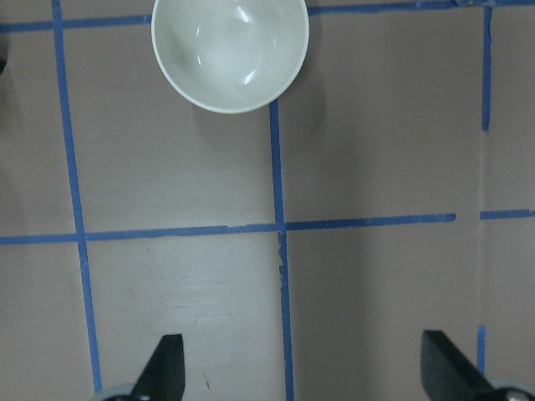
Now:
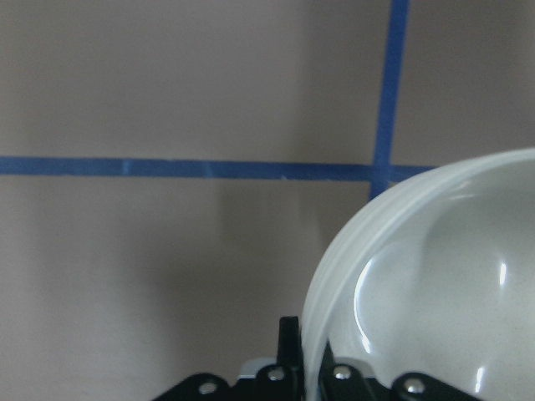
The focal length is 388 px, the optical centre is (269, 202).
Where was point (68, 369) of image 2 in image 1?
[162, 158]
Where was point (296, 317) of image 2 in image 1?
on the gripper
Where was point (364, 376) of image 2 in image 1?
on the gripper
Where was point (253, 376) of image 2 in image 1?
on the gripper
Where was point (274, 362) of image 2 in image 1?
on the gripper
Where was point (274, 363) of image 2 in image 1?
on the gripper
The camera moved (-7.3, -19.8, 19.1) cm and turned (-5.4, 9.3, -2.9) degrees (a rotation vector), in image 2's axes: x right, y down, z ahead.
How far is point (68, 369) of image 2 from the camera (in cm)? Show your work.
In image 1: (162, 158)
Lens distortion: small
With the camera's turn undone = (162, 158) rotated by (5.4, -9.3, 2.9) degrees = (91, 109)
Parallax in y = 109 - 369 = -260 px
Pixels from centre = 109 - 202 = -93 px
Depth = (focal length * move down - pixels from centre * move ahead) / parallax = (388 * (-19.8) - (-93) * 19.1) / (-260) = (-7682.4 - (-1776.3)) / (-260) = -5906.1 / (-260) = 22.7 cm
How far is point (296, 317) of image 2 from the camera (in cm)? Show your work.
In image 1: it moves with the camera, so can't triangulate
Depth by eye ≈ 15.7 cm
